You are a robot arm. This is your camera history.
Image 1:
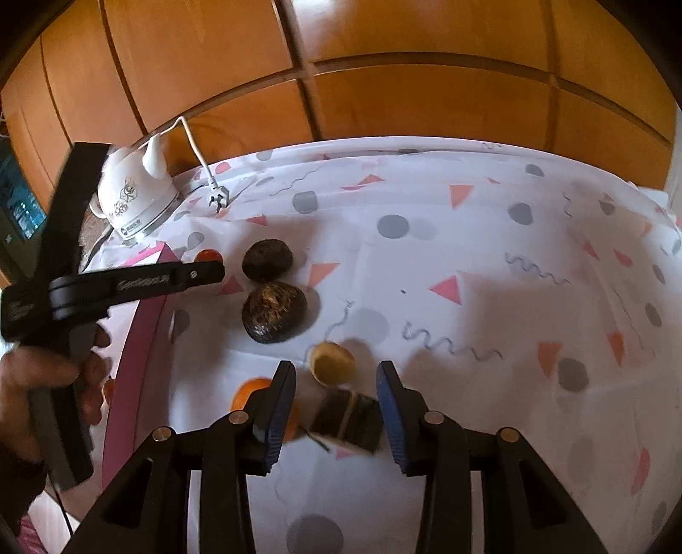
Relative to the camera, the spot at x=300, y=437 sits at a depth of 13.3cm.
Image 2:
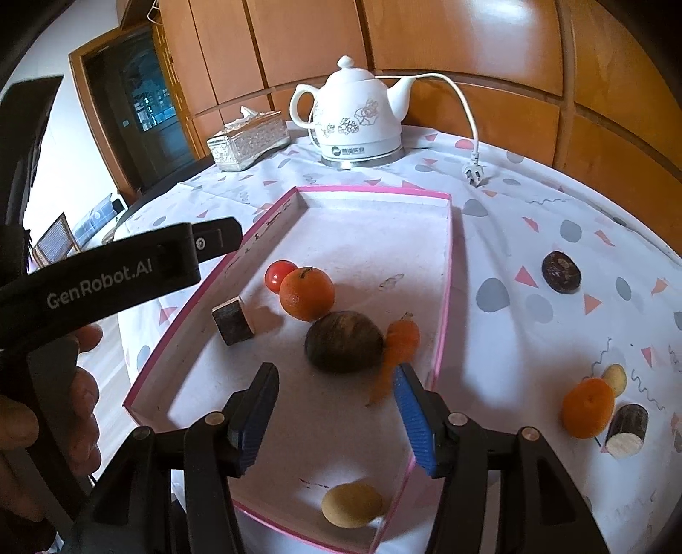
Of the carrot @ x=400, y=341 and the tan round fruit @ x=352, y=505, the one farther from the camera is the carrot.
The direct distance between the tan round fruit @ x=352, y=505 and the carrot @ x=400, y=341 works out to 9.7cm.
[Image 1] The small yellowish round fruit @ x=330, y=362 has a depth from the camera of 14.4cm.
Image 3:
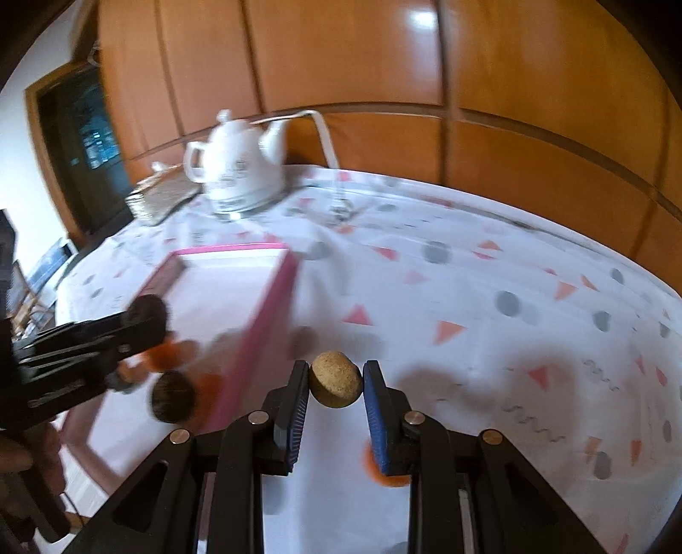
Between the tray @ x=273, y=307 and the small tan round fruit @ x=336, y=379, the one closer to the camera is the small tan round fruit.
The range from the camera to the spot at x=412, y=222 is 34.3cm.
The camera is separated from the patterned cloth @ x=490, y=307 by 23.1cm.
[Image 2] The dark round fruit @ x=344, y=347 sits 14.7cm from the camera.
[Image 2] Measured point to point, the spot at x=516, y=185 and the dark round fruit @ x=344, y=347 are 36.4cm apart.
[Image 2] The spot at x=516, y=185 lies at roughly 29.8cm from the camera.
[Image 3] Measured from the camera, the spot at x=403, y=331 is 22.5cm away.
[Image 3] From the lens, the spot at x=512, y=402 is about 16.4cm away.
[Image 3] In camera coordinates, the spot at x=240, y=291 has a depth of 27.6cm.
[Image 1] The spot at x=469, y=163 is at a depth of 27.7cm.
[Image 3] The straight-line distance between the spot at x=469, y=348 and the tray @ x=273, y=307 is 18.1cm.
